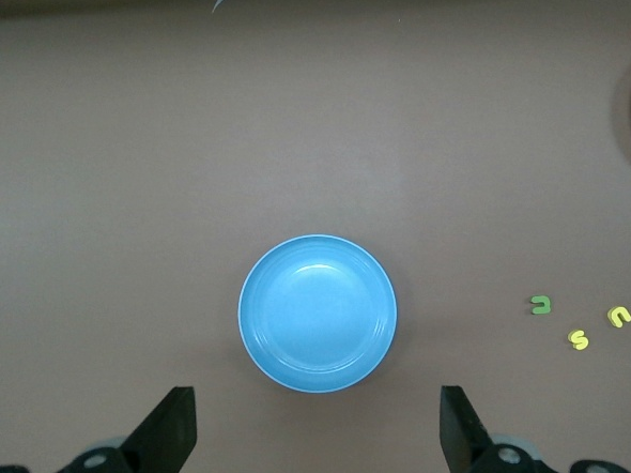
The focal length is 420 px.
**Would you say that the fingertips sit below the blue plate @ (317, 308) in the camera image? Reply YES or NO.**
YES.

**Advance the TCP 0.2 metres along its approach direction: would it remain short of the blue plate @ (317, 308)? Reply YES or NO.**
YES.

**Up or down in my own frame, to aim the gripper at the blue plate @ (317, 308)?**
Down.

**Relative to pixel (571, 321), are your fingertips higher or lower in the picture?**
Lower.

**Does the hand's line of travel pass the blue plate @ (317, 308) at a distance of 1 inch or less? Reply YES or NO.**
NO.

